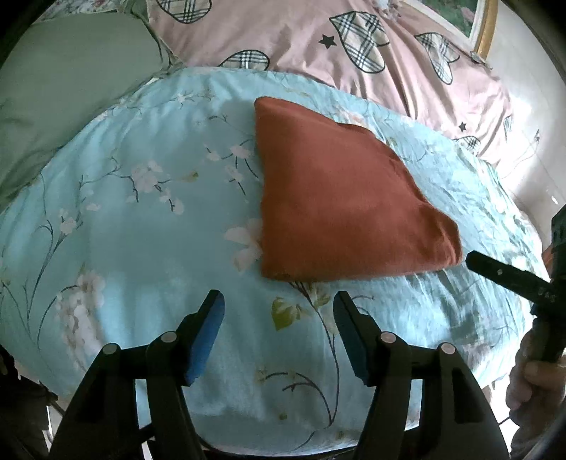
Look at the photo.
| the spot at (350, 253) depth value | 0.162 metres |
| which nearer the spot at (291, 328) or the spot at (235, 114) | the spot at (291, 328) |
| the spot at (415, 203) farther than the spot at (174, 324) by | 0.104 metres |
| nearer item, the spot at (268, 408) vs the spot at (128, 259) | the spot at (268, 408) |
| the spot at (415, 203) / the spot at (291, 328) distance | 0.212 metres |
